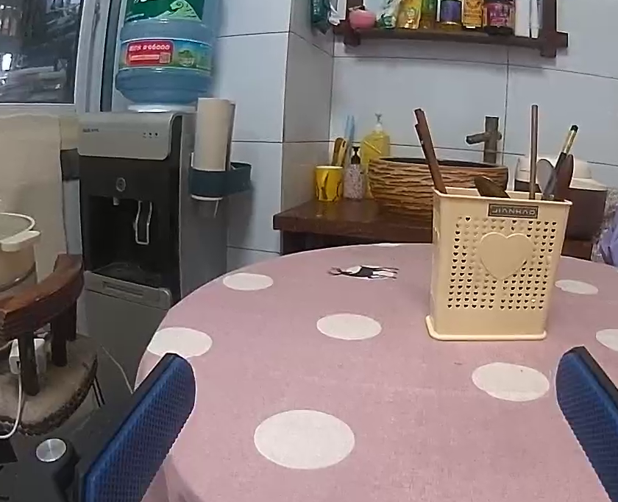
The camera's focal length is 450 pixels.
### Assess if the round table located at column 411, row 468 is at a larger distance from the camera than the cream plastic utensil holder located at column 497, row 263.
no

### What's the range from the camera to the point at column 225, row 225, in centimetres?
Estimated at 128.1 cm.

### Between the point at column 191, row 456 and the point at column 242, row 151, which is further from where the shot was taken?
The point at column 242, row 151 sits farther back.

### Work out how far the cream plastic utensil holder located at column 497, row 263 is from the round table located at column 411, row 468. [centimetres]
I get 24.4 cm.

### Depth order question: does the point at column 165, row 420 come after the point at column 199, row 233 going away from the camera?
no

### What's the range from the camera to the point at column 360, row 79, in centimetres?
I'd say 146.7 cm.

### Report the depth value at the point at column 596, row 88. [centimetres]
120.7 cm, roughly.

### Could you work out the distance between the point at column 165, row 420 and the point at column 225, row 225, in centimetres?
Straight line: 120.5 cm.

